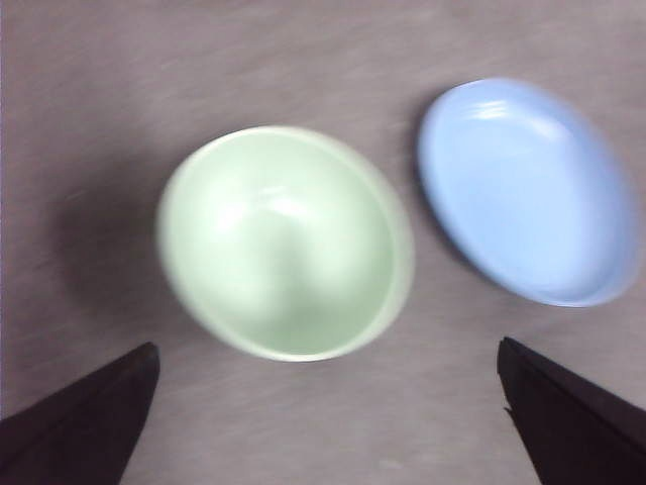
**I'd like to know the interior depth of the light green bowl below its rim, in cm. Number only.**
5.1

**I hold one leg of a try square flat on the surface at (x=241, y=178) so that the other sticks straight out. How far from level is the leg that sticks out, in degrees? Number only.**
27

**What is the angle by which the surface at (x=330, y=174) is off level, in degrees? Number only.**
62

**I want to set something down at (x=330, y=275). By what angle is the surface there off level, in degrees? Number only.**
31

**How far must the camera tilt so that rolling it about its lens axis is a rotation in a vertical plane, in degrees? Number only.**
62

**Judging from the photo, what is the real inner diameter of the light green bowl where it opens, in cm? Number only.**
13.1

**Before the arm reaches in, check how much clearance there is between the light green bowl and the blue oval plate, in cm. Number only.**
5.2

